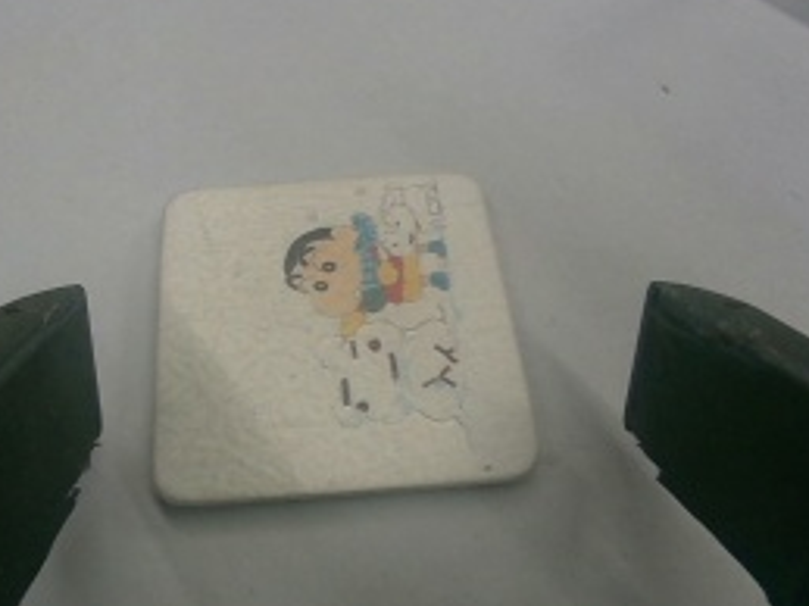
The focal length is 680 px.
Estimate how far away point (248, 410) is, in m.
0.102
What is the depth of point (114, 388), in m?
0.110
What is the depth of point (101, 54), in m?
0.146
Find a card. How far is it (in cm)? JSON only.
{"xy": [345, 385], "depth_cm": 10.3}
